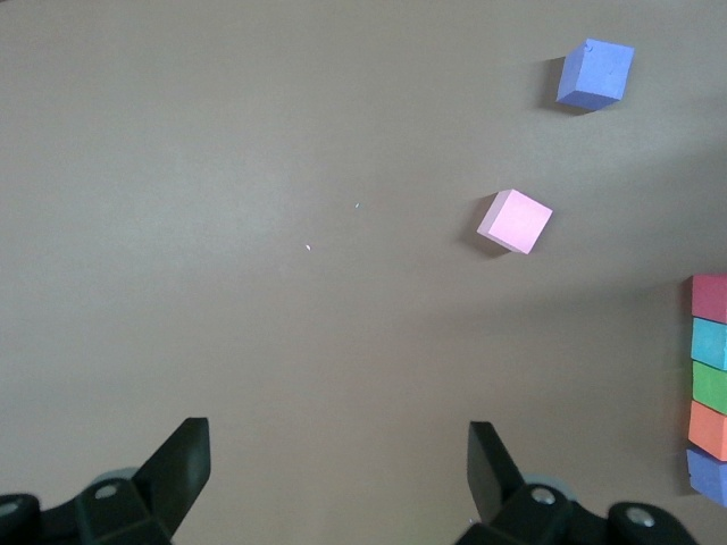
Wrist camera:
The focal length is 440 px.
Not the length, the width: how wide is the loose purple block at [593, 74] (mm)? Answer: about 82 millimeters
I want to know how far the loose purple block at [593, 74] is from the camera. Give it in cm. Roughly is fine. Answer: about 53 centimeters
